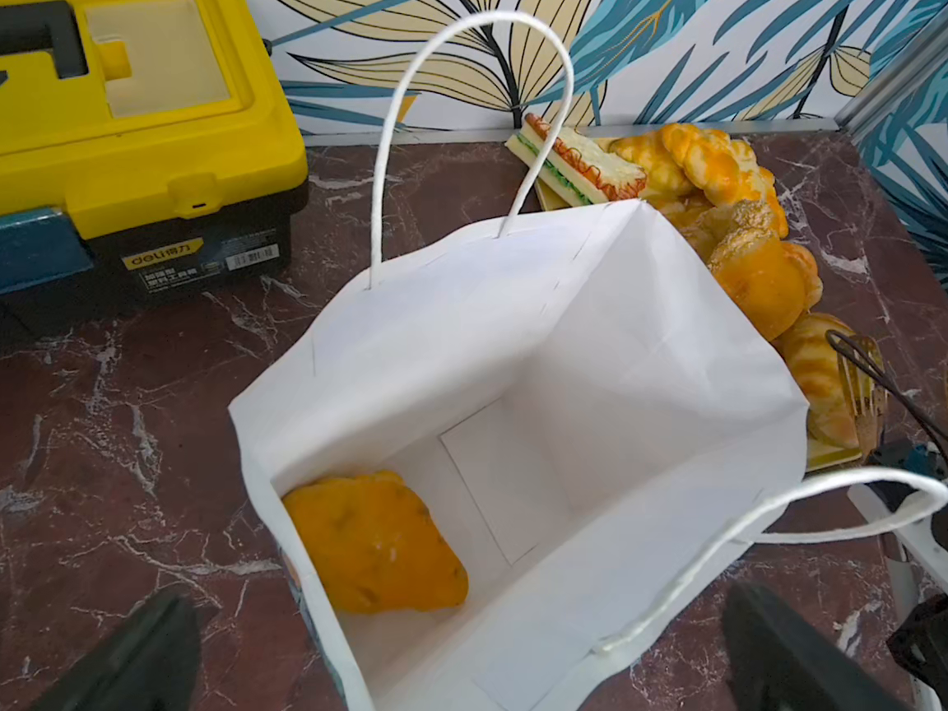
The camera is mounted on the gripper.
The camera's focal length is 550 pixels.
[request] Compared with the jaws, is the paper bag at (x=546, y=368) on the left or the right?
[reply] Right.
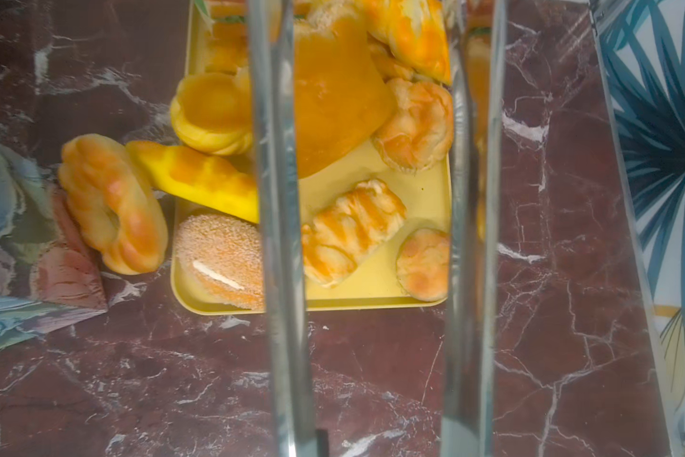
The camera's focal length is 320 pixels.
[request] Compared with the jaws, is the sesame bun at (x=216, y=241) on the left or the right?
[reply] Left.
